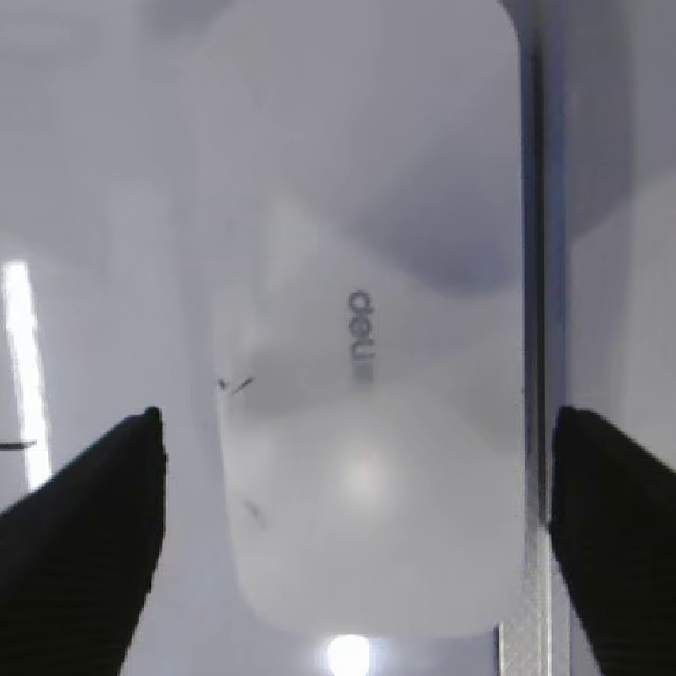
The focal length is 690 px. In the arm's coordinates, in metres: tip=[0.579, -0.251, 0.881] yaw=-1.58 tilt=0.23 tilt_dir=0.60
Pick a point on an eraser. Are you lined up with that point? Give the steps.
Eraser: pixel (365, 324)
Going straight down, the gripper lands at: (364, 418)
Error right in the picture ~ 0.000 m
Error up in the picture ~ 0.020 m
Picture right, in the arm's axes = (cos(yaw), sin(yaw)) = (cos(-1.58), sin(-1.58)) = (-0.009, -1.000)
Picture up, in the arm's axes = (-sin(yaw), cos(yaw)) = (1.000, -0.009)
Move = error right * picture right + error up * picture up = 0.000 * (-0.009, -1.000) + 0.020 * (1.000, -0.009) = (0.020, 0.000) m
Target = tip + move = (0.579, -0.251) + (0.020, 0.000) = (0.599, -0.251) m
Length of the move = sqrt(0.020**2 + 0.000**2) = 0.02000 m
Lined up (within 0.02 m)? 0.02000 >= 0.02, so no
